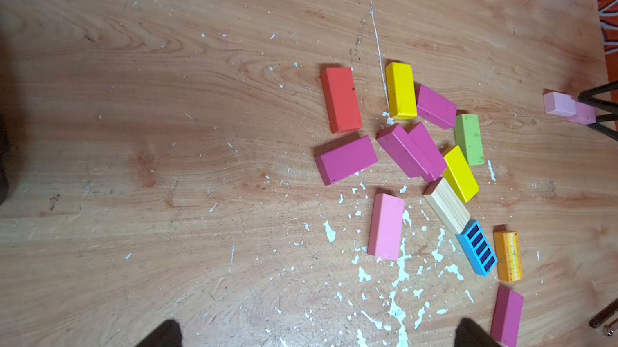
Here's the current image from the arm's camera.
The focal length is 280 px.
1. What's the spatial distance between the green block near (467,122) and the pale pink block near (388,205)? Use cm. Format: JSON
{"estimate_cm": 15.8}
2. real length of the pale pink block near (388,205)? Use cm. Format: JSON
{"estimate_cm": 5.9}
